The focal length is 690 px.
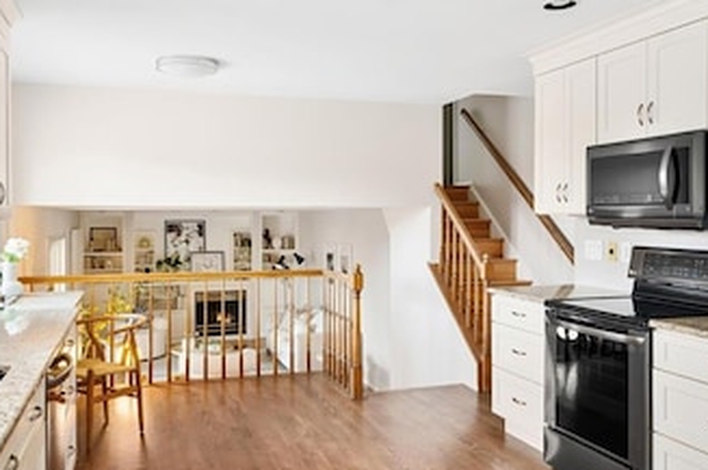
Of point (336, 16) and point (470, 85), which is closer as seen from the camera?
point (336, 16)

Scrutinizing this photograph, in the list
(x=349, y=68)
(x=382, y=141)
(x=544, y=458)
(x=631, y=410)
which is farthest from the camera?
(x=382, y=141)

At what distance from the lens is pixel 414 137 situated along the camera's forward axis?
6.06m

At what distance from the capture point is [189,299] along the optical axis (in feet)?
17.4

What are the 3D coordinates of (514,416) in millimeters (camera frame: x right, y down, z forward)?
(927, 1065, 4071)

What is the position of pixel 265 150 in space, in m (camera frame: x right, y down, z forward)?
(-0.74, -0.69, 5.66)

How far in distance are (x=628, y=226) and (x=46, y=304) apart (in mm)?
3247

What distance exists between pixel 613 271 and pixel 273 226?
24.0 feet

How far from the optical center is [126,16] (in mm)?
3498

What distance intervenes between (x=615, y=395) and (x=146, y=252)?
8236 millimetres

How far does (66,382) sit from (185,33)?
198 cm

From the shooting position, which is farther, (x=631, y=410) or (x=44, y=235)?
(x=44, y=235)

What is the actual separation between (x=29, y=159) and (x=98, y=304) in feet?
15.1

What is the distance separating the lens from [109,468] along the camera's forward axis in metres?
3.64

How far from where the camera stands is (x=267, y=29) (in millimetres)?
3763

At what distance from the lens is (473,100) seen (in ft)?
22.4

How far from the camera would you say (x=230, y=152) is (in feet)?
18.3

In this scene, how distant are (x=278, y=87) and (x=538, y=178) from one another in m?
2.11

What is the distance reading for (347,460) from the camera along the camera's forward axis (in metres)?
3.85

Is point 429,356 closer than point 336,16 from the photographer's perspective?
No

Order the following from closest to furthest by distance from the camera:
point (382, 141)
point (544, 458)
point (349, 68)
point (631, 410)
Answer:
point (631, 410) < point (544, 458) < point (349, 68) < point (382, 141)

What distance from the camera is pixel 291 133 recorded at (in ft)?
18.8

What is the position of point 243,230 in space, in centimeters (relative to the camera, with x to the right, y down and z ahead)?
(-173, -6, 1067)
